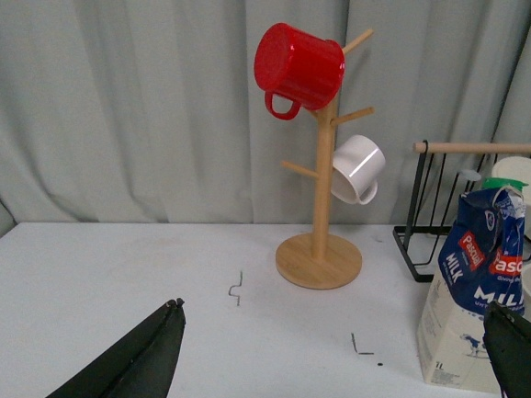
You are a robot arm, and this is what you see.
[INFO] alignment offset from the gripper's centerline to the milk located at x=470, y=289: right by 134 mm, down by 123 mm
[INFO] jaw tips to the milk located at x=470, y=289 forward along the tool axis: 153 mm
